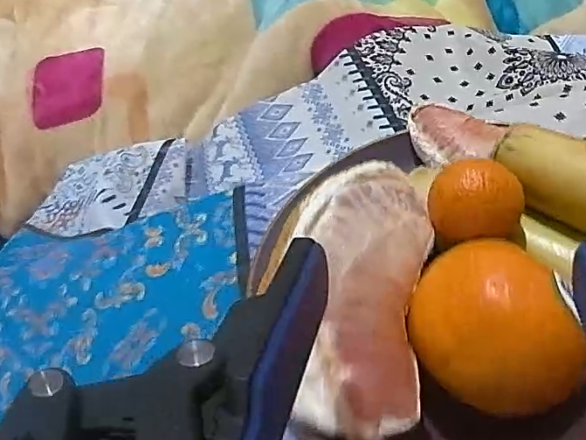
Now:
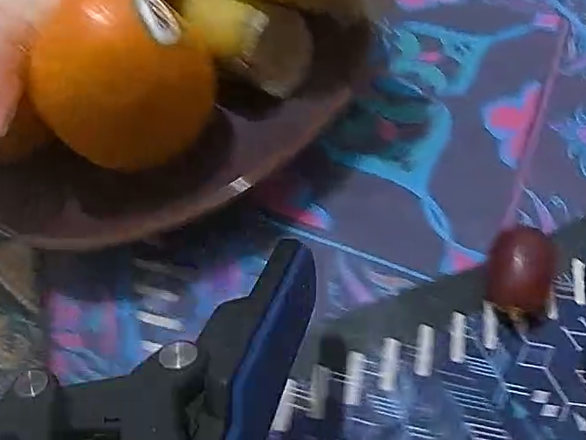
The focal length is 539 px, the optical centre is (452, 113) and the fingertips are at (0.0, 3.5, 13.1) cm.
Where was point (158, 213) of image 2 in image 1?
out of view
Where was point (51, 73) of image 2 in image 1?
[469, 354]
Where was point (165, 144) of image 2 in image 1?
[557, 398]
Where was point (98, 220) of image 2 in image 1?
out of view
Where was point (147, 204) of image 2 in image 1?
out of view
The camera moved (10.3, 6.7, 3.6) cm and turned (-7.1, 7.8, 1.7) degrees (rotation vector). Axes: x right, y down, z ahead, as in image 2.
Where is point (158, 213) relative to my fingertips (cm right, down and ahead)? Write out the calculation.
In image 1: out of view, so can't triangulate
Depth by eye ≈ 14.2 cm
Right of the camera ≈ -8.8 cm
Down from the camera ≈ 3.0 cm
From the fingertips = (right, down, depth) - fingertips = (-8.8, 3.0, 14.2) - (0.0, 3.5, 13.1) = (-8.8, -0.5, 1.1) cm
Would closing now pinch that exact spot? no
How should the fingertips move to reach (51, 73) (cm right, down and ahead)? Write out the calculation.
In image 1: (469, 354)
Lens distortion: too large to triangulate
Depth by eye ≈ 12.3 cm
Right of the camera ≈ -11.5 cm
Down from the camera ≈ -1.1 cm
From the fingertips = (right, down, depth) - fingertips = (-11.5, -1.1, 12.3) - (0.0, 3.5, 13.1) = (-11.5, -4.6, -0.8) cm
Would closing now pinch that exact spot? no
